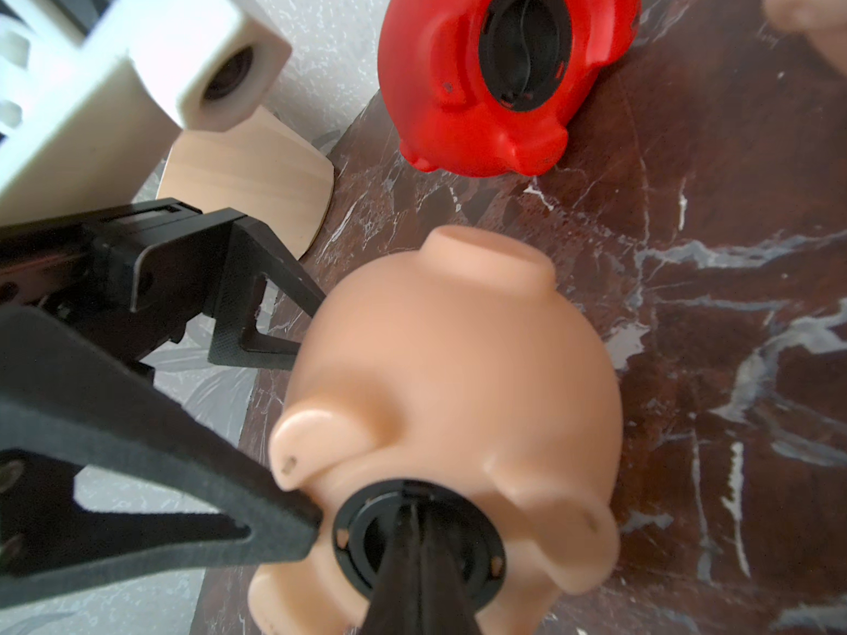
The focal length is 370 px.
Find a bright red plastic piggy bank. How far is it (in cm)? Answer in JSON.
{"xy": [491, 53], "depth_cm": 14.8}
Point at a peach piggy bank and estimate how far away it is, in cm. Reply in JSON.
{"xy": [454, 380], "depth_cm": 8.3}
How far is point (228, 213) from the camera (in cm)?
16.1
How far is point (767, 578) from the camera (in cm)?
9.5
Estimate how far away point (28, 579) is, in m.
0.080
